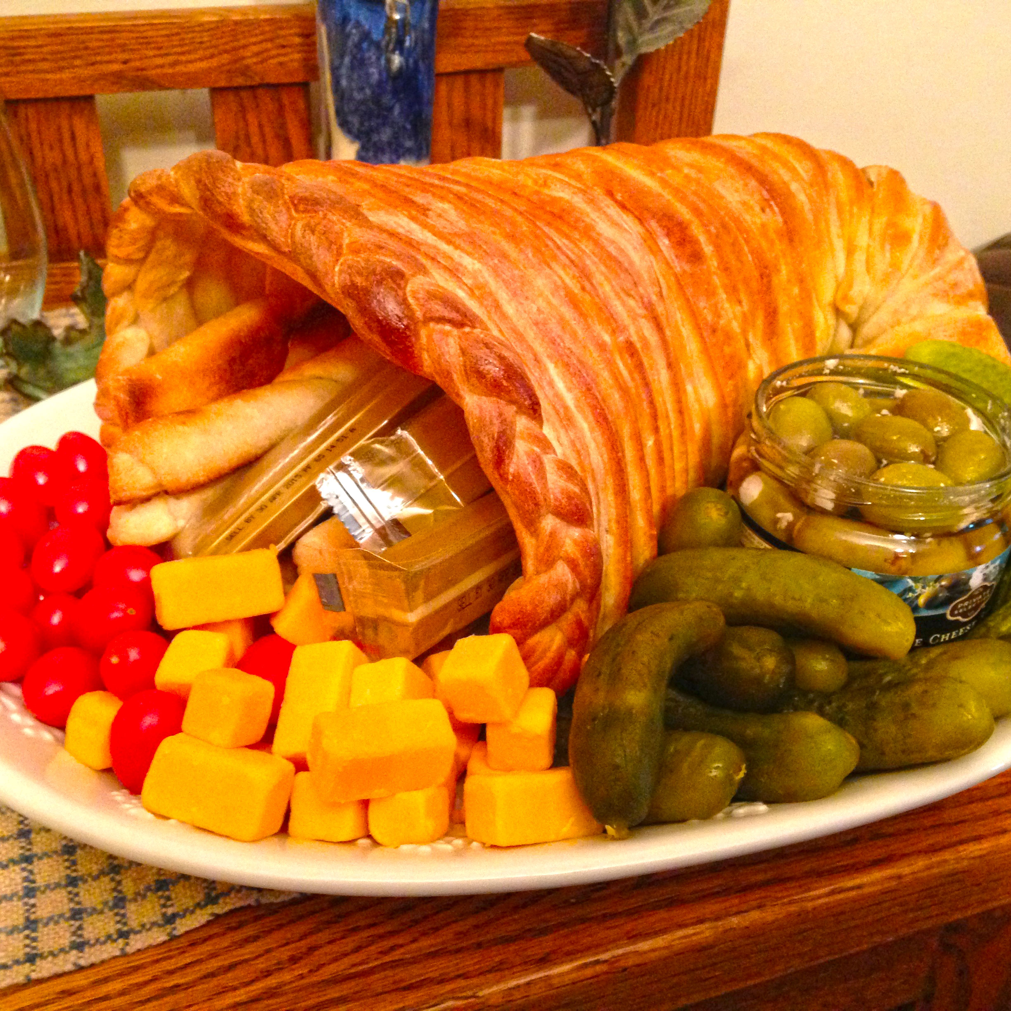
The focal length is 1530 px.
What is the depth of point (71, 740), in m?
0.468
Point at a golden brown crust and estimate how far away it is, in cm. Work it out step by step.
Location: (596, 317)
Endpoints: (123, 293), (997, 335)
Size in the image = √((997 - 123)² + (335 - 293)²) = 875 px
Actual size ≈ 29.8 cm
Distance from the camera = focal length × actual size / size in the image = 1530 × 29.8 / 875 = 52.1 cm
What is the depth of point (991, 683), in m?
0.465
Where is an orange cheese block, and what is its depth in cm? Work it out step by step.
Location: (219, 786)
Endpoints: (149, 772), (286, 801)
Size in the image = √((286 - 149)² + (801 - 772)²) = 140 px
Actual size ≈ 4.0 cm
Distance from the camera = focal length × actual size / size in the image = 1530 × 4.0 / 140 = 43.7 cm
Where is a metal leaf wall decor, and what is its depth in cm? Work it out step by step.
Location: (578, 79)
Endpoints: (532, 34), (610, 131)
Size in the image = √((610 - 532)² + (131 - 34)²) = 124 px
Actual size ≈ 6.8 cm
Distance from the camera = focal length × actual size / size in the image = 1530 × 6.8 / 124 = 83.9 cm
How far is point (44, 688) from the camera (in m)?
0.480
